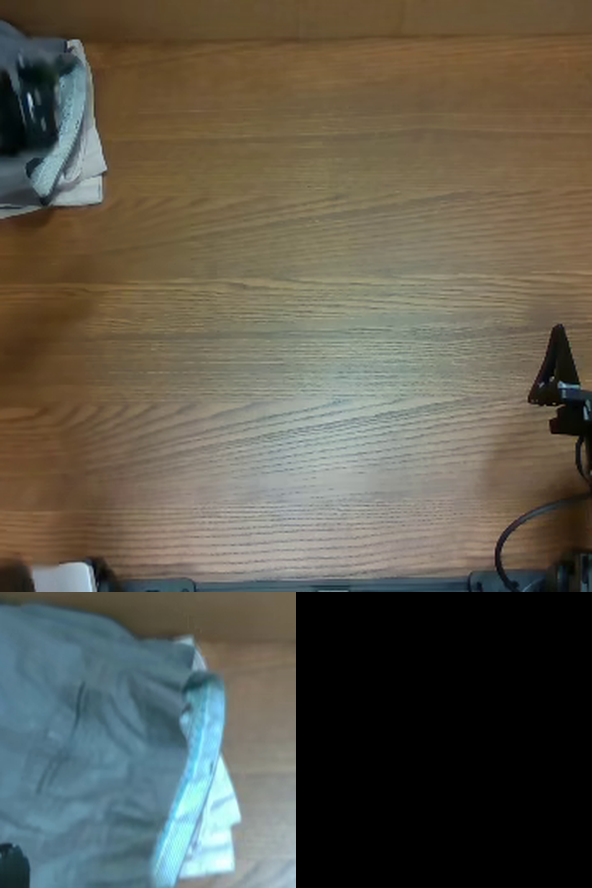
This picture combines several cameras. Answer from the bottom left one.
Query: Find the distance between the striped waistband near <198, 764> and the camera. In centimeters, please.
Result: 40.9 centimeters
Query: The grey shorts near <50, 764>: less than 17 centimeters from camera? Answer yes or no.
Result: no
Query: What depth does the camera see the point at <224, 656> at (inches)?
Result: 20.8 inches
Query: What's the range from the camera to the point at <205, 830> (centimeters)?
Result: 42.6 centimeters
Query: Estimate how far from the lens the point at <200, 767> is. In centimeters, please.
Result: 40.9 centimeters
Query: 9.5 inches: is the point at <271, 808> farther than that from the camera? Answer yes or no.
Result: yes
